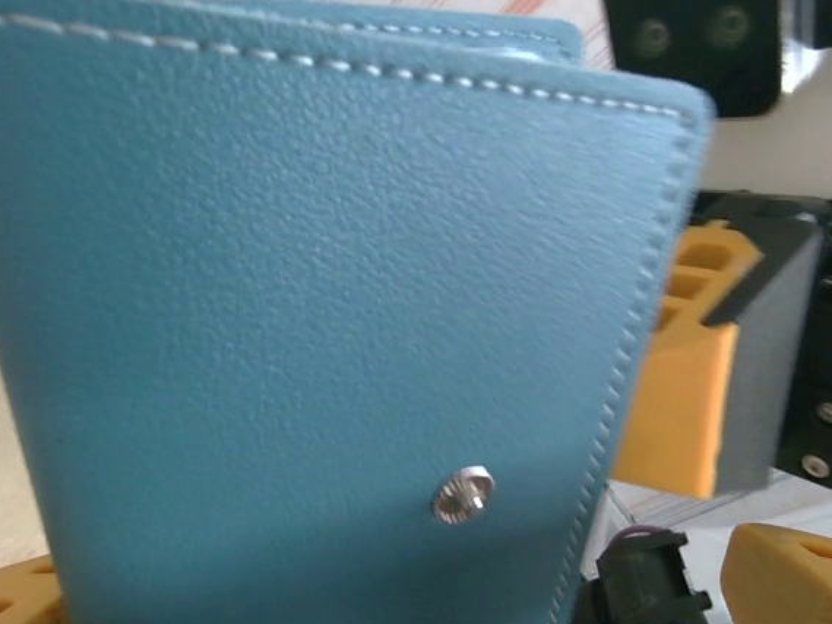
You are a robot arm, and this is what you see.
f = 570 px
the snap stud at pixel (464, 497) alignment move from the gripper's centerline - Right 0.4 cm / up 2.3 cm
